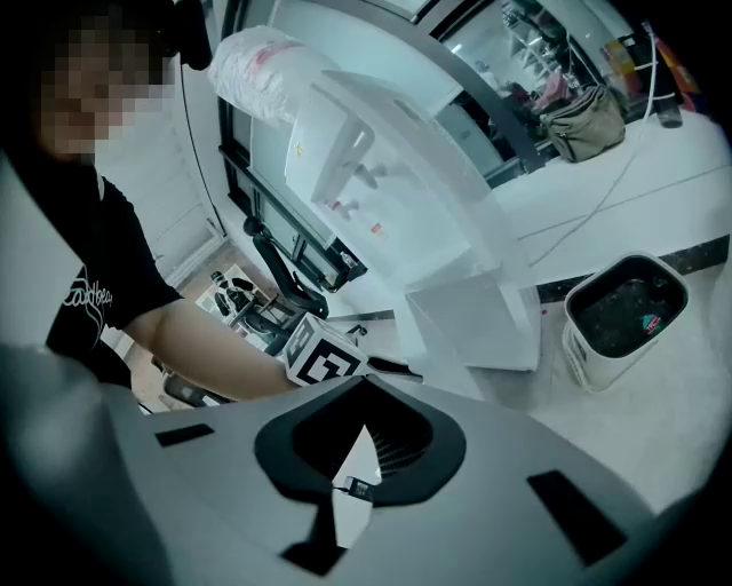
- Find the dispenser. Give the pixel, then the depth in cm. Format: JSON
- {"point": [378, 173], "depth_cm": 27}
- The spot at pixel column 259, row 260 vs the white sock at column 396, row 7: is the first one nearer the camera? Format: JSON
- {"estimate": null}
